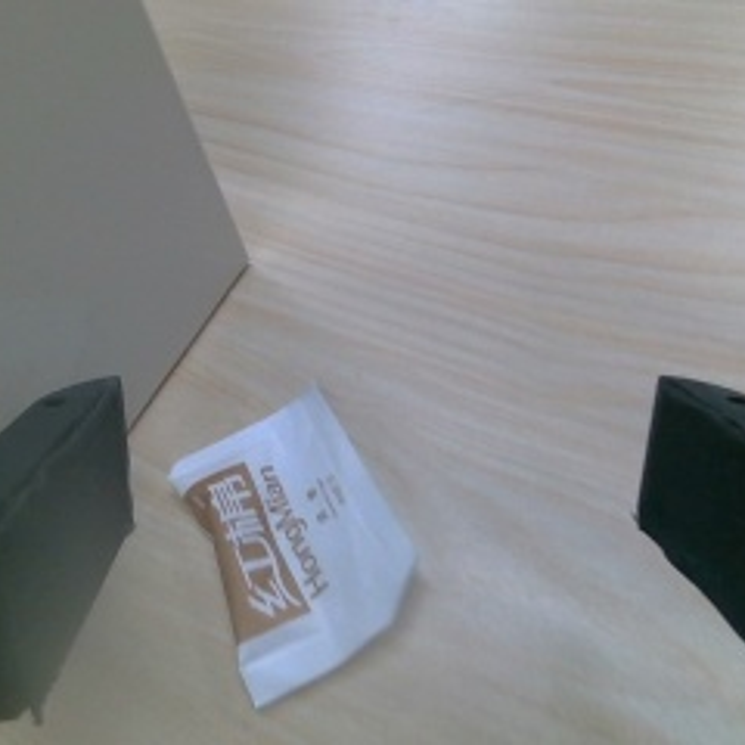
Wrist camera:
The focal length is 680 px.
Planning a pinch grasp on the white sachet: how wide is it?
around 4.6cm
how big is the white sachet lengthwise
around 6.8cm
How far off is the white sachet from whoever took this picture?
around 17.4cm
